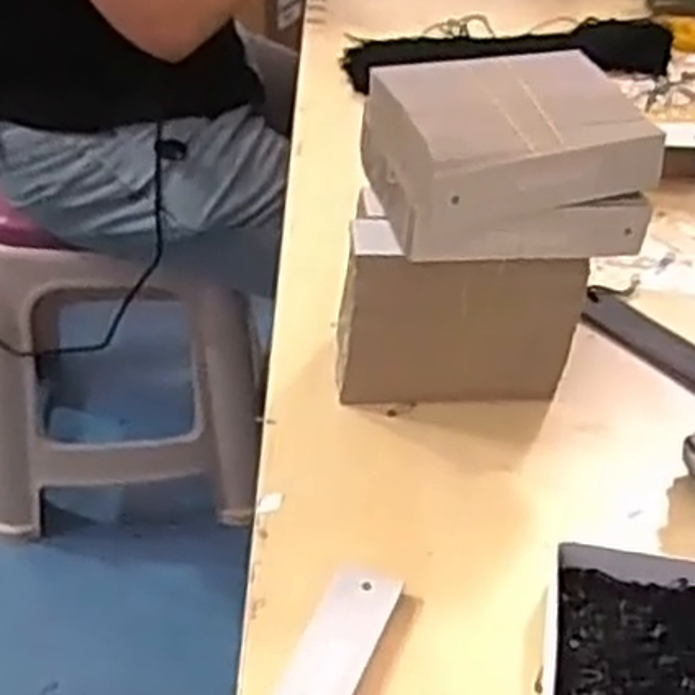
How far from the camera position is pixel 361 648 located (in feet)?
1.61

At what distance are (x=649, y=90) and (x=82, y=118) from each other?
545mm

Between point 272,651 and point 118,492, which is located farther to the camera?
point 118,492

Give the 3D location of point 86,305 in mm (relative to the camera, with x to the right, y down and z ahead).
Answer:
(-374, -60, 1623)

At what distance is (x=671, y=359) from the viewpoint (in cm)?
66.4

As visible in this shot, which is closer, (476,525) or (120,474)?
(476,525)

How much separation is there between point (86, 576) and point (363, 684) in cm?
99.4

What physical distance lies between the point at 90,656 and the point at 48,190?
0.55m

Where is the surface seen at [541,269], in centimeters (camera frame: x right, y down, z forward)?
(10.4, -4.2, 57.9)

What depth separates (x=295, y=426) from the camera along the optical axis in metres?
0.61

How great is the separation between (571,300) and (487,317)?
4.8 centimetres

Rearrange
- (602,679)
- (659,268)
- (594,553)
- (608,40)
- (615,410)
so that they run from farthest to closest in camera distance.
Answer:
(608,40), (659,268), (615,410), (594,553), (602,679)

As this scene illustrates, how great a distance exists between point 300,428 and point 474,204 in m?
0.16

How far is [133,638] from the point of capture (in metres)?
1.32

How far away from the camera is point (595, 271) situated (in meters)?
0.73

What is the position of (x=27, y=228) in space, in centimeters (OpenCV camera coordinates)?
(-34.9, -13.0, 124.0)

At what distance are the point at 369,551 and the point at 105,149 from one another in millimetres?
679

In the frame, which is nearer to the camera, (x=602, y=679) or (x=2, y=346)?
(x=602, y=679)

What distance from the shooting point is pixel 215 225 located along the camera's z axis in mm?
1114

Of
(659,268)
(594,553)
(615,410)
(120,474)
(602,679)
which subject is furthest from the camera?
(120,474)

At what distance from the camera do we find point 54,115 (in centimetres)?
110.0

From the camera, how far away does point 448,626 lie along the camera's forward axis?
20.16 inches

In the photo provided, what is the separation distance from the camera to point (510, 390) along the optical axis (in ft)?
2.05
